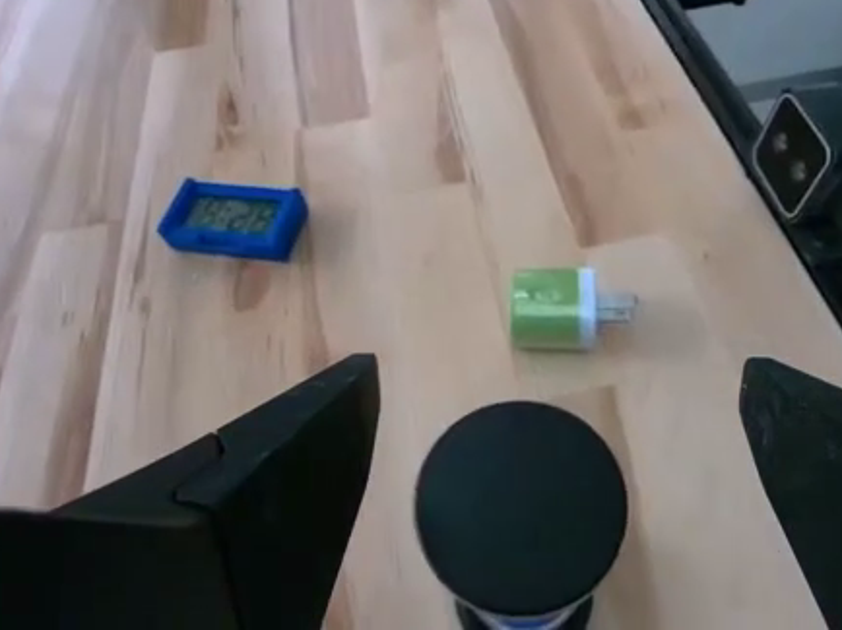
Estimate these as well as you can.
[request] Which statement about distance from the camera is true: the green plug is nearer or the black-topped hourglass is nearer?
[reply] the black-topped hourglass is nearer
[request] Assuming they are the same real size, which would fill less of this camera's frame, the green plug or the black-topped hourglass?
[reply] the green plug
